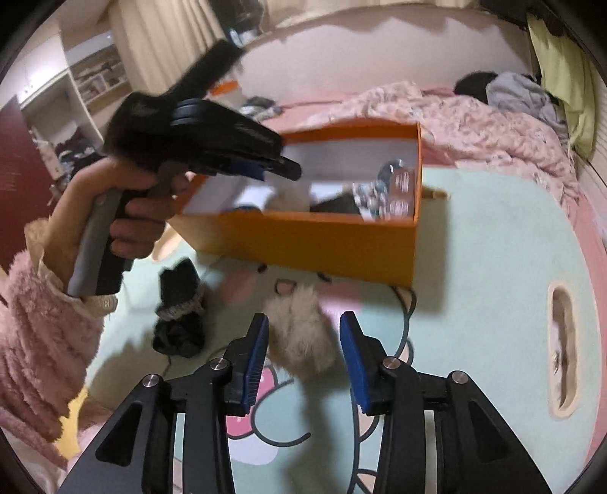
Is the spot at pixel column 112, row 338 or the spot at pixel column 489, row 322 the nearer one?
the spot at pixel column 489, row 322
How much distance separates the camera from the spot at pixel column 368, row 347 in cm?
about 8.8 cm
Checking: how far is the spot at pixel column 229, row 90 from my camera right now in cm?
about 122.9 cm
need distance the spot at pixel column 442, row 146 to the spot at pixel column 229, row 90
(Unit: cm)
about 142.0 cm
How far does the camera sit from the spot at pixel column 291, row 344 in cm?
about 13.1 cm
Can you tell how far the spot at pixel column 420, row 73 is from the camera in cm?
about 81.1 cm
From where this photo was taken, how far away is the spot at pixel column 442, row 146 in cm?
about 48.2 cm
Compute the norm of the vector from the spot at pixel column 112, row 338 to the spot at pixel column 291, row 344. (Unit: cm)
about 27.7 cm
